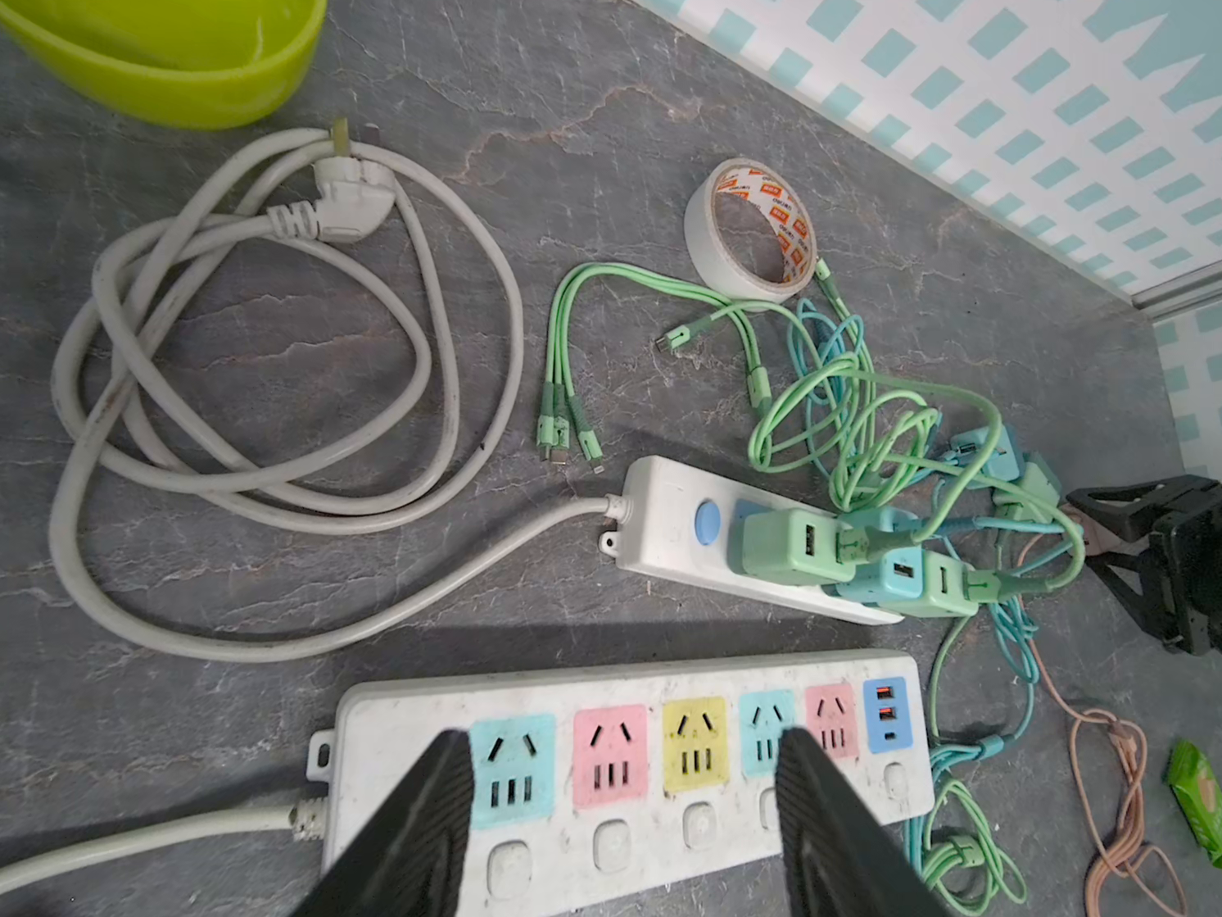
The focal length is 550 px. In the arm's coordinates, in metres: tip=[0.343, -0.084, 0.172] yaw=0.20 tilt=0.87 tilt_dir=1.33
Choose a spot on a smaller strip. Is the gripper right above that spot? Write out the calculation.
Smaller strip: pixel (676, 519)
Spot straight below the gripper: (460, 692)
Error right in the picture ~ 0.095 m
Error up in the picture ~ 0.068 m
Picture right, in the arm's axes = (cos(yaw), sin(yaw)) = (cos(0.20), sin(0.20)) = (0.980, 0.199)
Picture up, in the arm's axes = (-sin(yaw), cos(yaw)) = (-0.199, 0.980)
Move = error right * picture right + error up * picture up = 0.095 * (0.980, 0.199) + 0.068 * (-0.199, 0.980) = (0.080, 0.086) m
Target = tip + move = (0.343, -0.084) + (0.080, 0.086) = (0.423, 0.002) m
Distance to move = sqrt(0.080**2 + 0.086**2) = 0.117 m
Lined up (within 0.02 m)? 0.117 >= 0.02, so no
